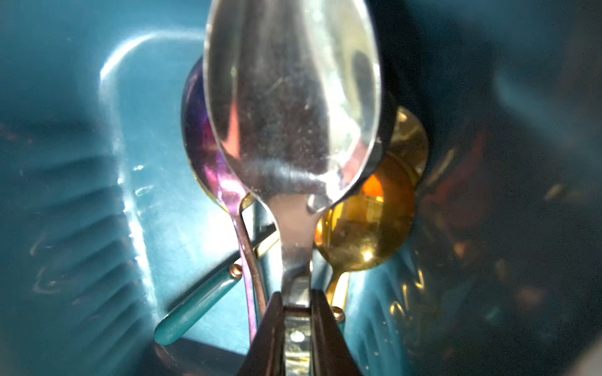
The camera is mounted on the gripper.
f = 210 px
Which way should the camera pan to bring the box at (81, 130) to the middle of the frame: right or left?

left

Stitching this image onto the left end of a panorama, would the purple spoon at (200, 146) sit nearer the stitch line than the far edge?

no

In the camera image, with column numbers increasing leftward, does the purple spoon at (200, 146) have a smaller or larger column number than the gripper?

larger

Suppose the picture is shown in a mirror. Does the box at (81, 130) then appear on the left?

no

